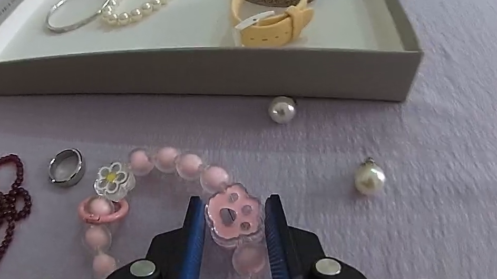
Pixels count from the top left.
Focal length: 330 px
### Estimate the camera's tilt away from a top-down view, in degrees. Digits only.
35

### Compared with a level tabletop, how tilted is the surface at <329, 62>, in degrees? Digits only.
89

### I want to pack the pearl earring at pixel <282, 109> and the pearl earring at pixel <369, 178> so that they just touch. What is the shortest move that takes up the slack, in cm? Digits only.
4.1

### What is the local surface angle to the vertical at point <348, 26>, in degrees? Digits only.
90

